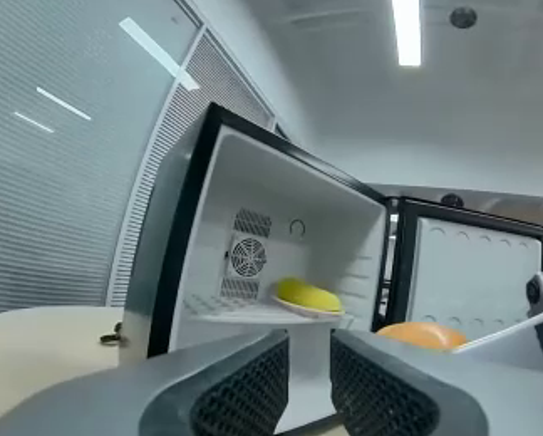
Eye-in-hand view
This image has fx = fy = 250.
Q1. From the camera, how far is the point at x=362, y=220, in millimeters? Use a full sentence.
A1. Looking through the camera, the point at x=362, y=220 is about 512 mm away.

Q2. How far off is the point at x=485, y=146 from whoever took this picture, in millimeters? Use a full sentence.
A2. The camera sees the point at x=485, y=146 at a depth of 2114 mm.

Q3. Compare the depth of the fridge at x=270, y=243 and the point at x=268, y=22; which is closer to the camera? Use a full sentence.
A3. For the fridge at x=270, y=243 versus the point at x=268, y=22, closer to the camera is the fridge at x=270, y=243.

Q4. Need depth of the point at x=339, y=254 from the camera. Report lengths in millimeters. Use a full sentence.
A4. The estimated depth of the point at x=339, y=254 from the camera is 546 mm.

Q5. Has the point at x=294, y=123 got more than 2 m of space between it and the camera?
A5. yep

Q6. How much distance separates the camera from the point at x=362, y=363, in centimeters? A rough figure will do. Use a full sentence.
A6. Looking through the camera, the point at x=362, y=363 is about 9 cm away.

